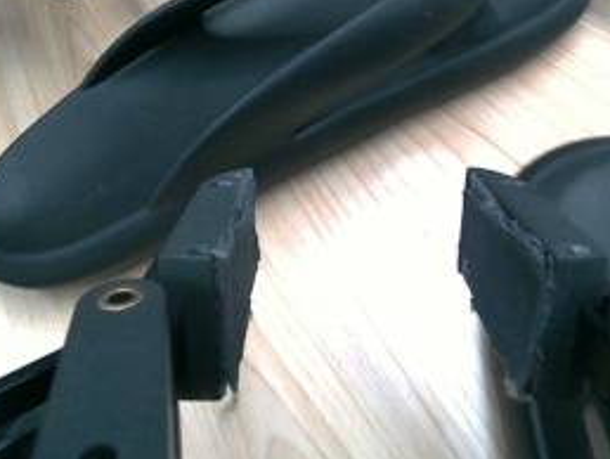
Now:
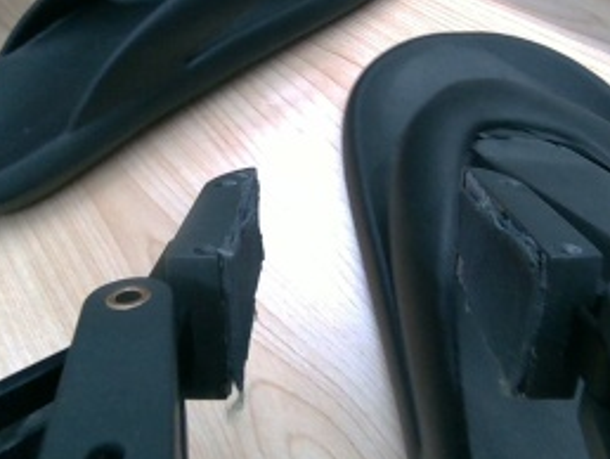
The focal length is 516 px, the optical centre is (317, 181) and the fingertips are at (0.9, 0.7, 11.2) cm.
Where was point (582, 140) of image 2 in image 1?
out of view
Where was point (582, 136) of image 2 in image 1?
out of view
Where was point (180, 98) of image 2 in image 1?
[284, 169]
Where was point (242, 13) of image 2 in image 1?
[372, 79]
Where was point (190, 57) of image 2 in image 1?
[302, 126]
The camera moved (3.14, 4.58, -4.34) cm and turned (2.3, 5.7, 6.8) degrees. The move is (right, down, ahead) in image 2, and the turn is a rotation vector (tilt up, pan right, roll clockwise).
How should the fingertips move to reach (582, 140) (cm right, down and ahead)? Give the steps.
Same point in image 1: out of view, so can't triangulate
Estimated depth ≈ 16.2 cm
Right of the camera = (x − centre x) × depth ÷ focal length = (582 − 317) × 16.2 ÷ 516 = 8.3 cm
Down from the camera = (y − centre y) × depth ÷ focal length = (140 − 181) × 16.2 ÷ 516 = -1.3 cm
From the fingertips = (right, down, depth) − fingertips = (8.3, -1.3, 16.2) − (0.9, 0.7, 11.2) = (7.4, -2.0, 5.0) cm
Between the fingers? no
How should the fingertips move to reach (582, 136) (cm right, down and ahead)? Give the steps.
Same point in image 1: out of view, so can't triangulate
Estimated depth ≈ 16.2 cm
Right of the camera = (x − centre x) × depth ÷ focal length = (582 − 317) × 16.2 ÷ 516 = 8.3 cm
Down from the camera = (y − centre y) × depth ÷ focal length = (136 − 181) × 16.2 ÷ 516 = -1.4 cm
From the fingertips = (right, down, depth) − fingertips = (8.3, -1.4, 16.2) − (0.9, 0.7, 11.2) = (7.4, -2.1, 5.0) cm
Between the fingers? no
